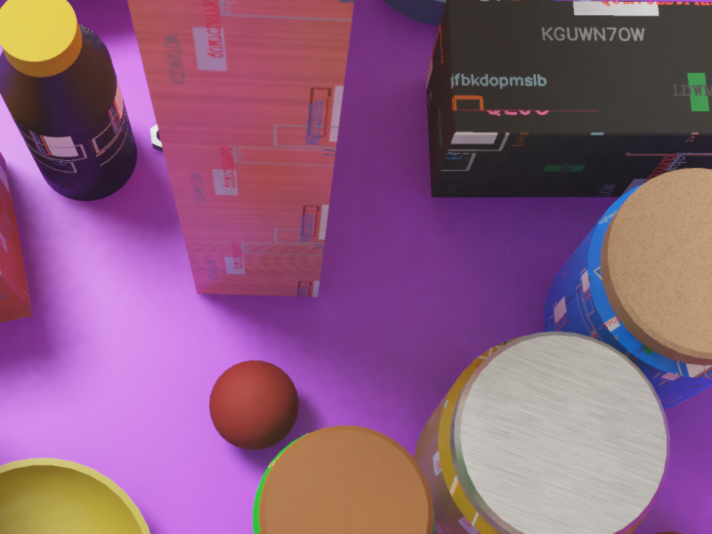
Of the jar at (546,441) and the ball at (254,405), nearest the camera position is the jar.
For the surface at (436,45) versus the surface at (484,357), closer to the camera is the surface at (484,357).
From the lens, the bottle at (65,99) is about 46.6 cm away.
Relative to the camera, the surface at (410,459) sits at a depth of 39.9 cm.
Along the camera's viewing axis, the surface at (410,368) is 54.6 cm out.
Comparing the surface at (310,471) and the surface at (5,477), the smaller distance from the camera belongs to the surface at (310,471).
